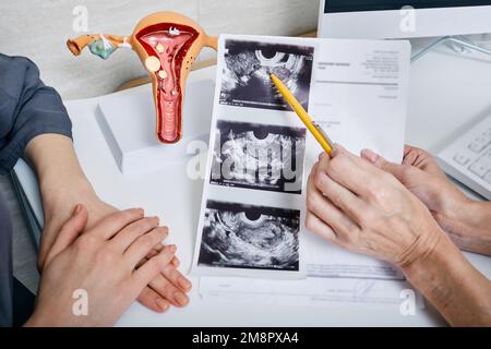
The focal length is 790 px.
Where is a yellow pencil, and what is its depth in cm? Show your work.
Position in the image: (303, 116)
Edges: (271, 74), (332, 151)
Apparent span = √((332 - 271)² + (151 - 74)²) = 98 px
Physical span ≈ 10.5 cm
Distance = focal length · physical span / apparent span = 790 · 10.5 / 98 = 84.6 cm
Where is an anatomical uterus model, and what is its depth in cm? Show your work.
Position in the image: (159, 60)
Edges: (135, 27), (181, 136)
Apparent span = √((181 - 135)² + (136 - 27)²) = 118 px
Physical span ≈ 13.5 cm
Distance = focal length · physical span / apparent span = 790 · 13.5 / 118 = 90.4 cm
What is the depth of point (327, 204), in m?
0.821
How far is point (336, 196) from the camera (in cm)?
80.6
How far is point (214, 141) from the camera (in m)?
0.894
